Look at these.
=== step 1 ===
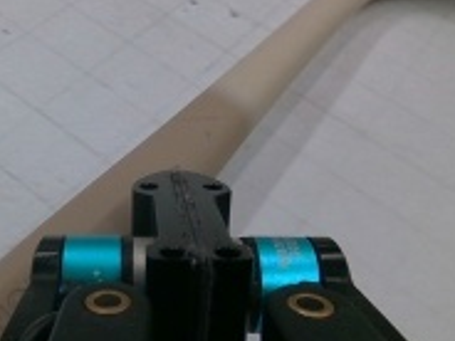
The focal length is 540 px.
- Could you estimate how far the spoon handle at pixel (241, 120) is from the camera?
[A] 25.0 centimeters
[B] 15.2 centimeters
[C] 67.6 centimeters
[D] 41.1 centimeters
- [B]
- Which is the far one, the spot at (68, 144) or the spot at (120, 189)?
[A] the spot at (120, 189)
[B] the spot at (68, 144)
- [B]
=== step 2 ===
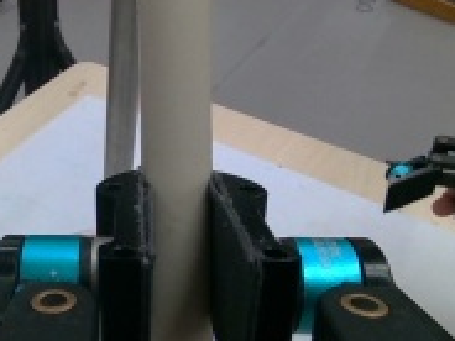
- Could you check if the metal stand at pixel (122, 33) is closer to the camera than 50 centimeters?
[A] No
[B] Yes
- [B]
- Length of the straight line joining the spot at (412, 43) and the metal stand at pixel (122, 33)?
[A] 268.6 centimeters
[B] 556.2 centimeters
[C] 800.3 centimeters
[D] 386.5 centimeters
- [A]
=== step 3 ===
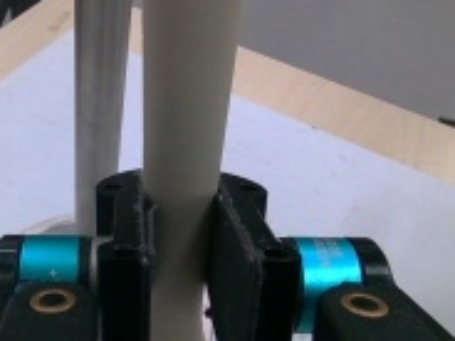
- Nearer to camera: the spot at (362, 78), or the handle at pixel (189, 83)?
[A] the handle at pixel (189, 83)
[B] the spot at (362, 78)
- [A]
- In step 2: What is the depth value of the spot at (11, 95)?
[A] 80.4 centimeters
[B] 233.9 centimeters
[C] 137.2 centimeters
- [C]
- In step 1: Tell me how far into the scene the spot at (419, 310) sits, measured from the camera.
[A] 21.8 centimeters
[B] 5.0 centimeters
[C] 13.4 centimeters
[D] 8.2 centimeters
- [C]
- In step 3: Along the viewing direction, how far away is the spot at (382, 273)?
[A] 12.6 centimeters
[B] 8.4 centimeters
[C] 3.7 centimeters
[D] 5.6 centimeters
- [B]
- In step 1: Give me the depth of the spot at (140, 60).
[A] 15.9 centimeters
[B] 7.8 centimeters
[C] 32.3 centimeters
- [A]
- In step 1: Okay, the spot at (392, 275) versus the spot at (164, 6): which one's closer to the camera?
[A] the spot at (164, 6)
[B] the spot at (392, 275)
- [B]
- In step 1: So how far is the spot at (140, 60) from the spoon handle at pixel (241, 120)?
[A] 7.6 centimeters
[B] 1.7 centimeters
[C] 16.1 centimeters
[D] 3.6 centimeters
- [D]
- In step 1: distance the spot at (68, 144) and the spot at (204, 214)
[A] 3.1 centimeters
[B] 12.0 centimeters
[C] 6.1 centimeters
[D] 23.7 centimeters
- [C]
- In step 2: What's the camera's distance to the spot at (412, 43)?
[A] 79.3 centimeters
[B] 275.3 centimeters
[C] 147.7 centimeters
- [B]
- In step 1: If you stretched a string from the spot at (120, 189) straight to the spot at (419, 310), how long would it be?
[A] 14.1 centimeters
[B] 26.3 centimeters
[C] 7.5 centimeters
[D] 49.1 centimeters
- [C]
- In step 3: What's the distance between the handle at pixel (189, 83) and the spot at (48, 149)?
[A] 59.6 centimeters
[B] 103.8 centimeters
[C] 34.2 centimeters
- [C]
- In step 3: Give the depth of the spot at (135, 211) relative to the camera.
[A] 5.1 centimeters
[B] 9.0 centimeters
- [B]
